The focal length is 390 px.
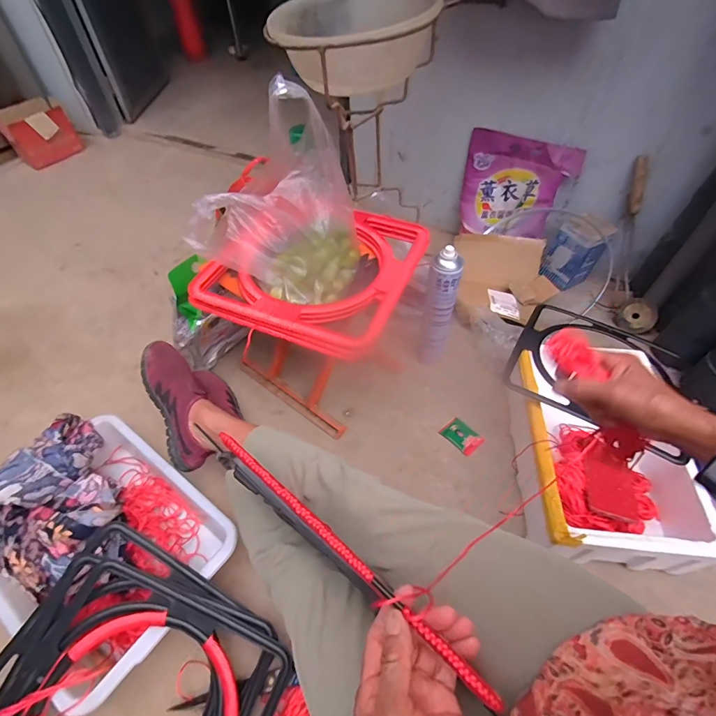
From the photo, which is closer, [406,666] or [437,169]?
[406,666]

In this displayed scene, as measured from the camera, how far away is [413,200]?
1.323m

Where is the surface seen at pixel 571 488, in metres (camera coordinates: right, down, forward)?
(0.385, 0.235, 0.702)

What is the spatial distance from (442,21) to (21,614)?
134.4cm

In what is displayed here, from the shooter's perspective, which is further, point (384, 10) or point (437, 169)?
point (437, 169)

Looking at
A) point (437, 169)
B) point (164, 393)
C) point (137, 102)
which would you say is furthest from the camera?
point (137, 102)

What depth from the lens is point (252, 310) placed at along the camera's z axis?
2.055 feet

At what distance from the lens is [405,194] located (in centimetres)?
130.7

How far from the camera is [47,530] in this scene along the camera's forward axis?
2.100 ft

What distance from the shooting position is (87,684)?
526 mm

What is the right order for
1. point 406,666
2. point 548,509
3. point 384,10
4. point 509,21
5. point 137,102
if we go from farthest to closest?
point 137,102 > point 384,10 > point 509,21 > point 548,509 > point 406,666

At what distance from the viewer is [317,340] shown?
1.940 feet

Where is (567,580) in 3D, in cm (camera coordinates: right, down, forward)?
(21.6, 22.9, 40.2)

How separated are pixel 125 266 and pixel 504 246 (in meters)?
1.156

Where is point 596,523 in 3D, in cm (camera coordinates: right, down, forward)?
(41.0, 28.4, 67.2)

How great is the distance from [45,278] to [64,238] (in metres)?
0.190

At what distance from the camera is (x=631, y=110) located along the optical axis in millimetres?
892

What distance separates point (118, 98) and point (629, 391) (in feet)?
7.729

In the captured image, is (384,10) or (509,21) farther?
(384,10)

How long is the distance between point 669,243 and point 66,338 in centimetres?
156.2

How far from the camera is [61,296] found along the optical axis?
1.178 m

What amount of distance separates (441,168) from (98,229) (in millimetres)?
1178

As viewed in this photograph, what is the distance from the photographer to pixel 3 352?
3.444 feet
